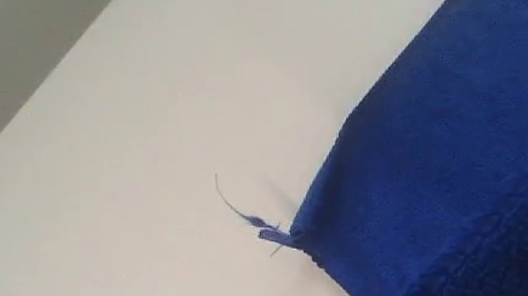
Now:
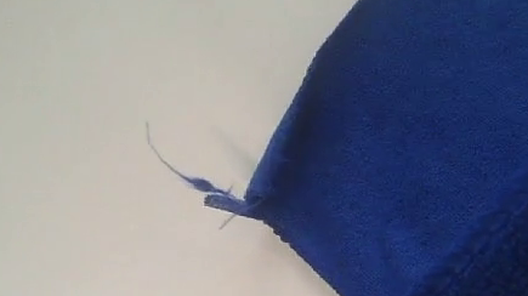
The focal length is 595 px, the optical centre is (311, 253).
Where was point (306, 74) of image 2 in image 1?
[338, 136]
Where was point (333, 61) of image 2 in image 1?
[359, 126]
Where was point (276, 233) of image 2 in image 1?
[313, 260]
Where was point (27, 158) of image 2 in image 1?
[111, 202]
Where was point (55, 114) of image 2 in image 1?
[134, 167]
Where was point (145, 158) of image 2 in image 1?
[207, 202]
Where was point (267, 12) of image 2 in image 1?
[307, 87]
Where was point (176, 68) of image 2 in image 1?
[234, 130]
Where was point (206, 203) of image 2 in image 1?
[259, 236]
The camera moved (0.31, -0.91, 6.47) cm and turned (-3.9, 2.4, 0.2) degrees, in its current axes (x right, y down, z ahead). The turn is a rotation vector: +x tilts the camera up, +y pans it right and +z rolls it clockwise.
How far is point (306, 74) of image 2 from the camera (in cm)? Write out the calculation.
In image 1: (338, 136)
Lens distortion: small
Without the rotation = (338, 136) rotated by (3.9, -2.4, -0.2) degrees = (313, 93)
Shift in y = 93 - 74 = 19 px
Pixels from centre = 93 - 253 = -160 px
Depth = (focal length * move down - pixels from centre * move ahead) / shift = (595 * (-0.91) - (-160) * 6.47) / 19 = (-541.45 - (-1035.2)) / 19 = 493.75 / 19 = 26.0 cm
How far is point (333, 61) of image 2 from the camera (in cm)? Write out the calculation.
In image 1: (359, 126)
Lens distortion: small
Without the rotation = (359, 126) rotated by (3.9, -2.4, -0.2) degrees = (334, 83)
Shift in y = 83 - 61 = 22 px
Pixels from centre = 83 - 253 = -170 px
Depth = (focal length * move down - pixels from centre * move ahead) / shift = (595 * (-0.91) - (-170) * 6.47) / 22 = (-541.45 - (-1099.9)) / 22 = 558.45 / 22 = 25.4 cm
